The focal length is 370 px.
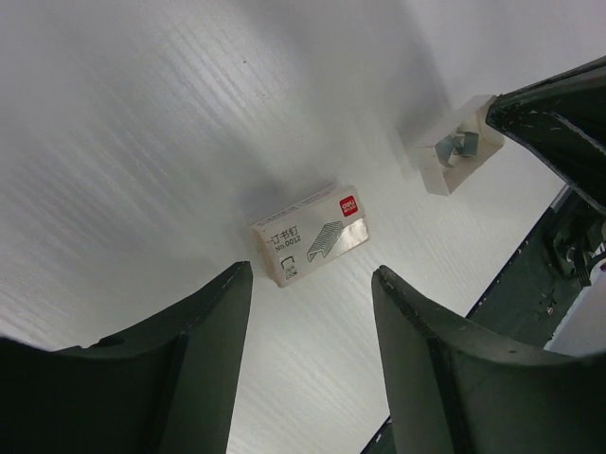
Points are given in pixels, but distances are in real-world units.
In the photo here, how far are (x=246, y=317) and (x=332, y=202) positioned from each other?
0.216 ft

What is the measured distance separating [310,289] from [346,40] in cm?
12.6

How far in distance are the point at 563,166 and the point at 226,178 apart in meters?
0.157

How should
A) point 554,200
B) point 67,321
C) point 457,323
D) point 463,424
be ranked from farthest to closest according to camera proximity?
point 554,200 > point 67,321 > point 457,323 > point 463,424

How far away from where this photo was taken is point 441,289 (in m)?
0.255

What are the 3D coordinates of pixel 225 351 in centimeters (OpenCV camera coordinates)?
(-2.4, 3.7, 11.0)

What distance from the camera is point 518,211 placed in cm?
28.2

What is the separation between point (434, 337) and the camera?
7.8cm

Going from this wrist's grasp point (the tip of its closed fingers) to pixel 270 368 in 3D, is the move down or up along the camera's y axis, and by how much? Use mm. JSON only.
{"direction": "down", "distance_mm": 56}

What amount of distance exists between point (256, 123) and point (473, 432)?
0.454 ft

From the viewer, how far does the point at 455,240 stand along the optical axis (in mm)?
251

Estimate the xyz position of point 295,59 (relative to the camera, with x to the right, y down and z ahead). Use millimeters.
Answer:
(-5, -75, 165)

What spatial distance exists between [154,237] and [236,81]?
73 millimetres

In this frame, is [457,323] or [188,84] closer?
[457,323]

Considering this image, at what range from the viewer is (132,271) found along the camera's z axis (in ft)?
0.491

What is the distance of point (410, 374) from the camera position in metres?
0.093

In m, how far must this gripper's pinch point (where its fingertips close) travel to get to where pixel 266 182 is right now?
0.050

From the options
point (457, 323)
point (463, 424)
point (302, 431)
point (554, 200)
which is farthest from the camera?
point (554, 200)

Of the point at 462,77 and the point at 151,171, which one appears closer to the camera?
the point at 151,171

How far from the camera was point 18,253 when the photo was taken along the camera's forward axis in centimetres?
12.9

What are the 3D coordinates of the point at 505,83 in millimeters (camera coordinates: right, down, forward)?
(130, -95, 241)

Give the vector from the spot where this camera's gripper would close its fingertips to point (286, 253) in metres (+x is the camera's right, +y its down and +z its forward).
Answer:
(-0.011, -0.008, 0.017)

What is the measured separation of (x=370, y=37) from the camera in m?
0.182

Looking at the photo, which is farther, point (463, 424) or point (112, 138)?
point (112, 138)

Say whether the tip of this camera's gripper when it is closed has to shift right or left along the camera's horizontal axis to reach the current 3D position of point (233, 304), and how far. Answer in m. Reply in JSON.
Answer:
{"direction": "left", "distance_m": 0.025}

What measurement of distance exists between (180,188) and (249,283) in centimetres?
4.8

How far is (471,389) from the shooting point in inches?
2.25
